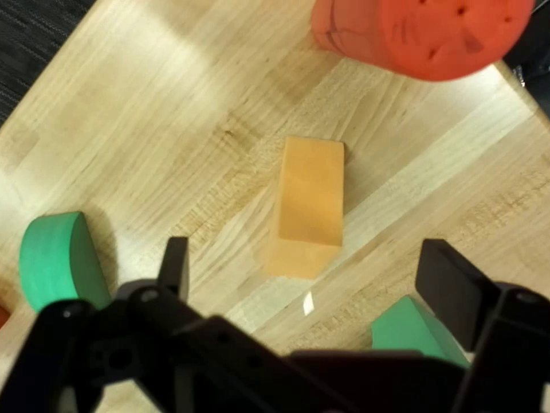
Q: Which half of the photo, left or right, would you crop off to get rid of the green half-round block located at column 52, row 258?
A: Left
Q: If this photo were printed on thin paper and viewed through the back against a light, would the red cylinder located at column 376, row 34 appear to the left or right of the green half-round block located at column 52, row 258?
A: Left
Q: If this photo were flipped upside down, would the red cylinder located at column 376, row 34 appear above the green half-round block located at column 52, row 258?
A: No
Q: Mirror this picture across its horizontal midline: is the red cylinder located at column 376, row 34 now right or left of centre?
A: Right
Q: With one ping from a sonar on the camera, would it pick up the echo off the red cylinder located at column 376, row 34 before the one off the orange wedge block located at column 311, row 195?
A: Yes
